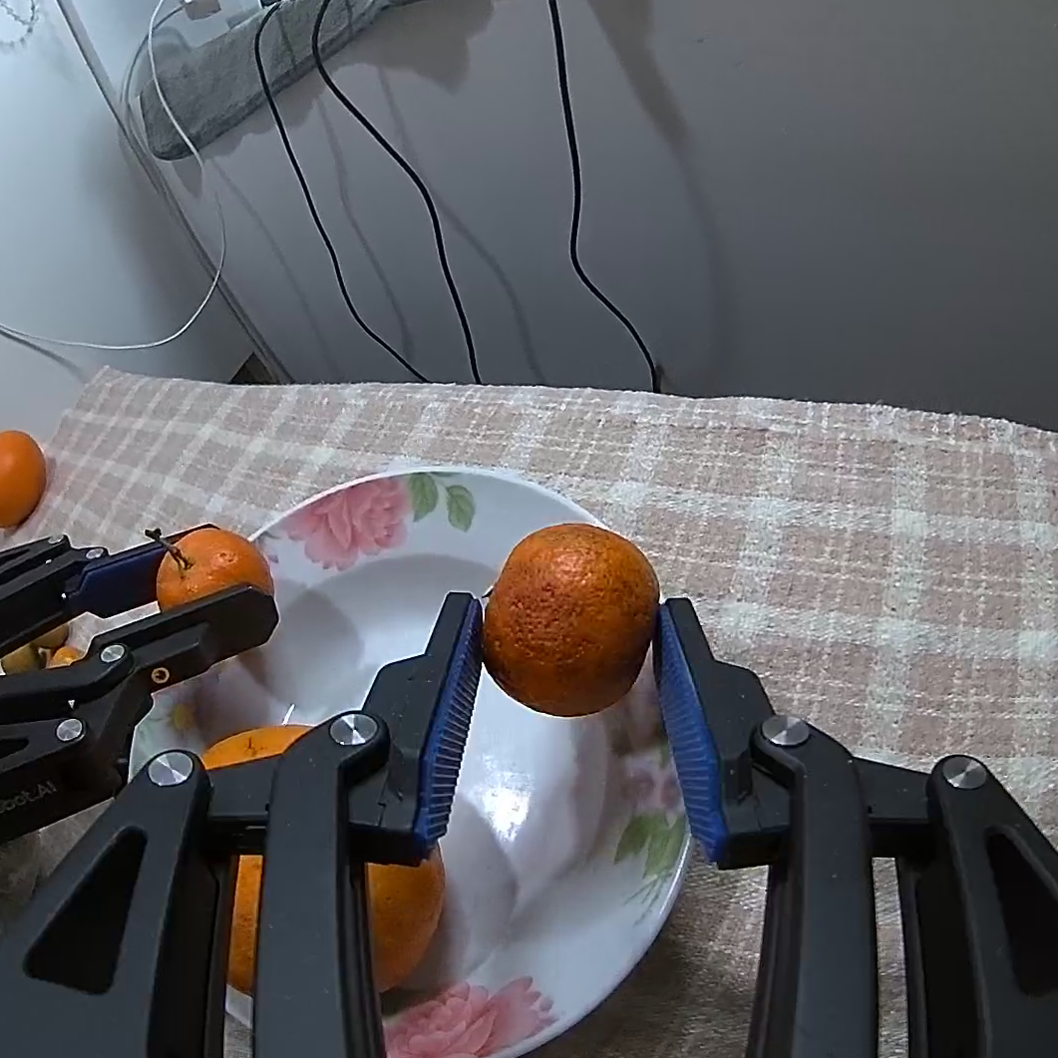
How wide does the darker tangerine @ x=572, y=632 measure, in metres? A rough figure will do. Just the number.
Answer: 0.03
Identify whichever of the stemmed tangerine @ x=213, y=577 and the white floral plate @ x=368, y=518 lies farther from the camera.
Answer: white floral plate
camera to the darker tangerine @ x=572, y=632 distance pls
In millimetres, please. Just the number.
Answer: 105
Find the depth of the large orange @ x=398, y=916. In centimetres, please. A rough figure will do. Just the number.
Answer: 9
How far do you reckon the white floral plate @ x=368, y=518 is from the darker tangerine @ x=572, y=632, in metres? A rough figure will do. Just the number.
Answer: 0.11
